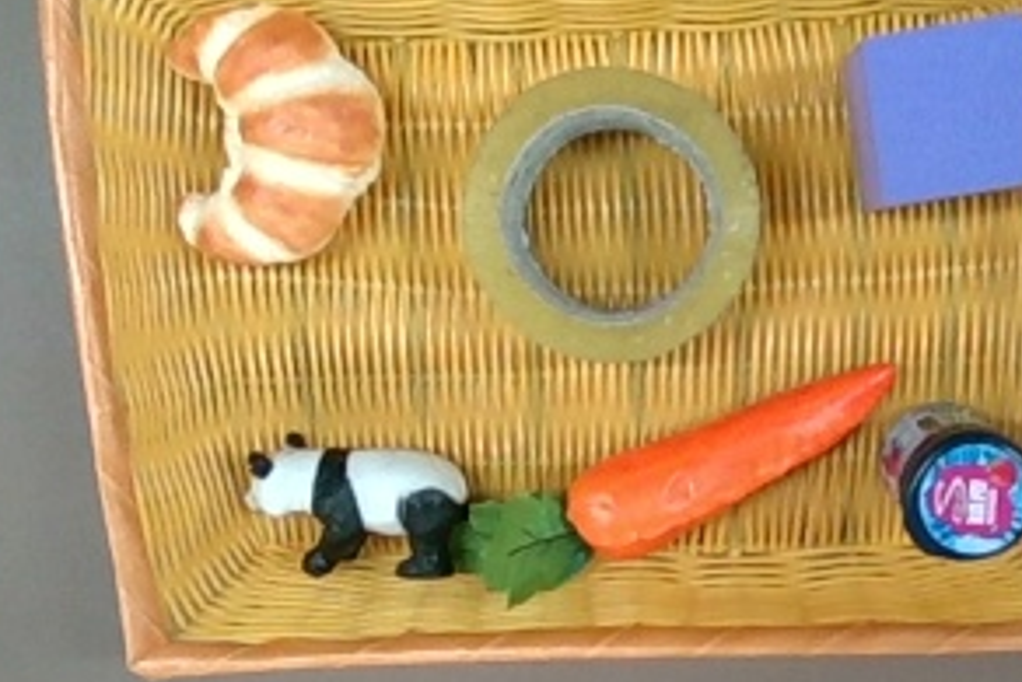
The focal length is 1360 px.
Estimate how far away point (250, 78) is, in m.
0.508
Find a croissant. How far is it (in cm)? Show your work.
Location: (306, 124)
Edge pixels: (271, 10), (287, 261)
Apparent span = √((287 - 271)² + (261 - 10)²) = 252 px
True span ≈ 9.5 cm
Distance = focal length · true span / apparent span = 1360 · 9.5 / 252 = 51.3 cm
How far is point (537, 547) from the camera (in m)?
0.543
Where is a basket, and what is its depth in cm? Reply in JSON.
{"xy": [1006, 299], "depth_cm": 55.6}
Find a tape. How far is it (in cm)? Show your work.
Location: (593, 99)
Edge pixels: (463, 215), (757, 215)
Apparent span = 757 - 463 = 294 px
True span ≈ 11.1 cm
Distance = focal length · true span / apparent span = 1360 · 11.1 / 294 = 51.3 cm
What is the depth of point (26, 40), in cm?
55.5
